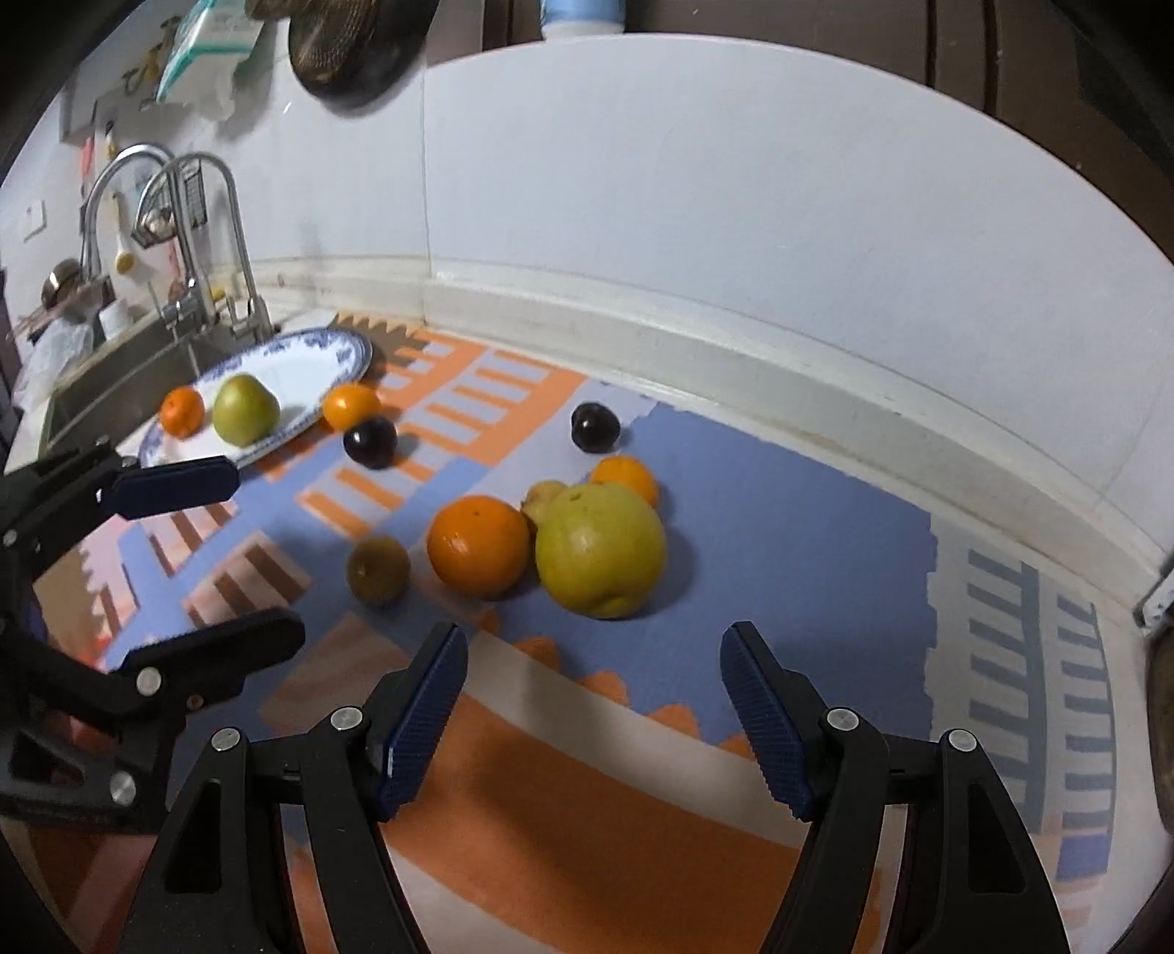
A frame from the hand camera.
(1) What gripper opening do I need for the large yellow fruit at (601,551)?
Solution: 0.046 meters
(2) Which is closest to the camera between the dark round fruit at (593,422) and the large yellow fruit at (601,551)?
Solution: the large yellow fruit
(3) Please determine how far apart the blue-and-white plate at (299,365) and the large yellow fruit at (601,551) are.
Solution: 0.328 meters
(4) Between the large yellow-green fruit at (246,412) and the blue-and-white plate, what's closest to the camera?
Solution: the large yellow-green fruit
